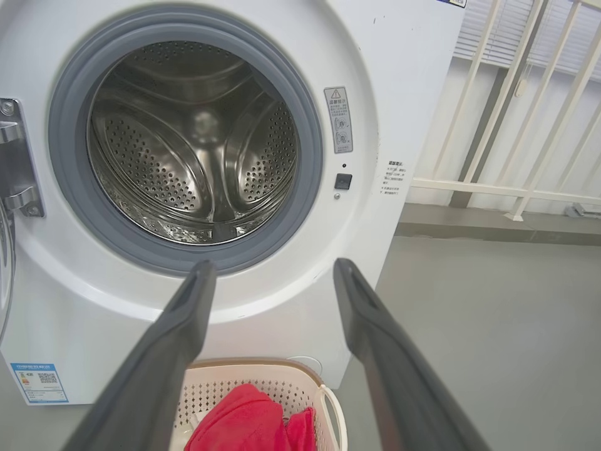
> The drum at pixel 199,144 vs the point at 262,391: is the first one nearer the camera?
No
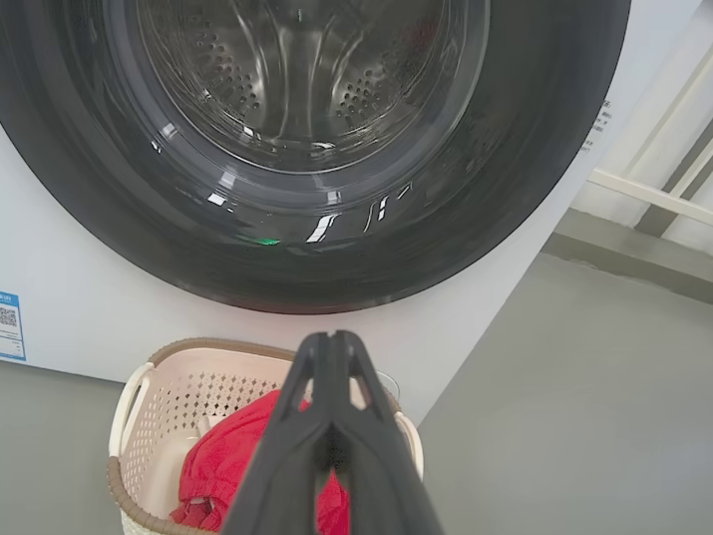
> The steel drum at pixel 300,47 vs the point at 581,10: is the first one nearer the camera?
No
